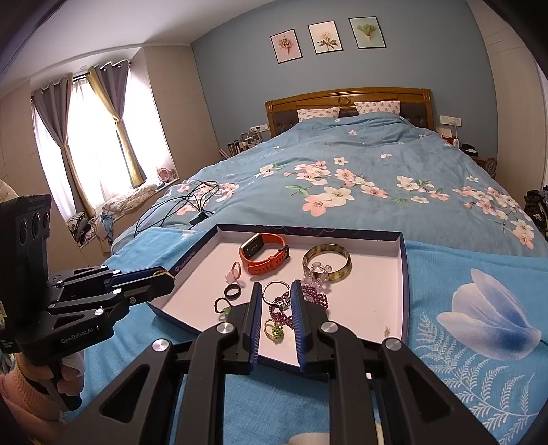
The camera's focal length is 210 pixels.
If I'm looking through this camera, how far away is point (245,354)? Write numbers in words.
Seven centimetres
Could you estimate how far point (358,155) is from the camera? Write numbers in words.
Ninety centimetres
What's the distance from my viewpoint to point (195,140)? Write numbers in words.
Two hundred forty-three centimetres
